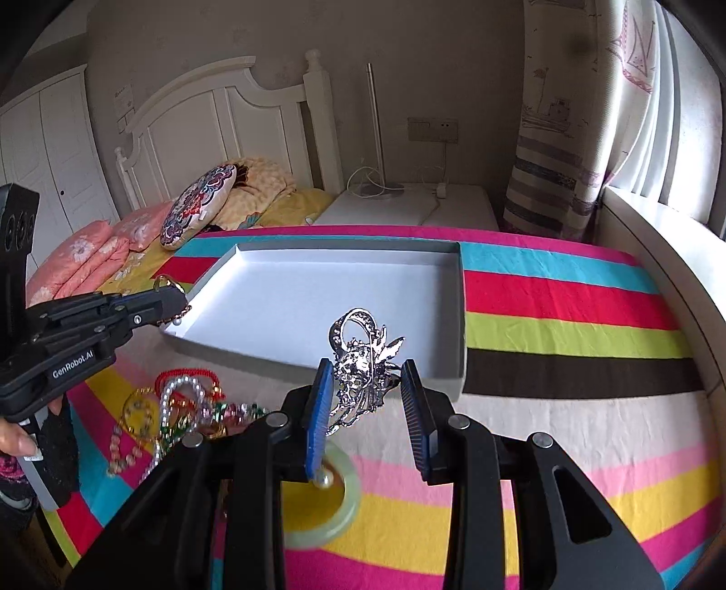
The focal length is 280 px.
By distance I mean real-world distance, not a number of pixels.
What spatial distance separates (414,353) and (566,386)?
13.4 centimetres

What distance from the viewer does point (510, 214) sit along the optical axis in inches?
26.00

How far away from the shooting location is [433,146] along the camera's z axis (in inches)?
33.72

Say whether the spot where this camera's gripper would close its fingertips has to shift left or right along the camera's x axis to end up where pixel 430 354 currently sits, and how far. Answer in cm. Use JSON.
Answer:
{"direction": "right", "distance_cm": 5.2}

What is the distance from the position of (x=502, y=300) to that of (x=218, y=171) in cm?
97.0

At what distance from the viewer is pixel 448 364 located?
207 mm

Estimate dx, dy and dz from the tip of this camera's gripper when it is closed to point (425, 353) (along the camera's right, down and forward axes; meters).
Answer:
(0.049, 0.007, 0.092)

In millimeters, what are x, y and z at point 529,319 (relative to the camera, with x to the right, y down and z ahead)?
(157, 18, 233)

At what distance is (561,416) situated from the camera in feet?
0.515

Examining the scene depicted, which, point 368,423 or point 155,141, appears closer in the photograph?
point 368,423

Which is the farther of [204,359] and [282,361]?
[204,359]

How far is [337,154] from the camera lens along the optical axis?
0.948 metres

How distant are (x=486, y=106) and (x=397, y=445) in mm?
993

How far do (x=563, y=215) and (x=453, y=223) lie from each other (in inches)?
11.63

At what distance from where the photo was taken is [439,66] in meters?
0.652

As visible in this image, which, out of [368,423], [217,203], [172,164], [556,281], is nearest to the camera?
[368,423]

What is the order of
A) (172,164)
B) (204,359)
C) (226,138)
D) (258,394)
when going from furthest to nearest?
1. (172,164)
2. (226,138)
3. (204,359)
4. (258,394)

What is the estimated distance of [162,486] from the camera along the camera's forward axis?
0.138 ft

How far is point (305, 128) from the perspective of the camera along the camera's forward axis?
2.954 feet

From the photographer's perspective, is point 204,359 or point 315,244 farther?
point 315,244

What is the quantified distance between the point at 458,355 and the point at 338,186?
37.73 inches

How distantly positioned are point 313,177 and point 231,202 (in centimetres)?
35.3

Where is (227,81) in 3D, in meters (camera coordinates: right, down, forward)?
(-0.563, -0.895, 0.778)

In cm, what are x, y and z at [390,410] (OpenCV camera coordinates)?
(1.9, 7.9, 18.8)

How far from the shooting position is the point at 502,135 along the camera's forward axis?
0.751 metres

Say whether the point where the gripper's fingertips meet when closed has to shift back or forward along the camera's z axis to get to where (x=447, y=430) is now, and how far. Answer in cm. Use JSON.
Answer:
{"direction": "back", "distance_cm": 5.8}

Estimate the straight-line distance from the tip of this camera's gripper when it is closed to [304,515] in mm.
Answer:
105
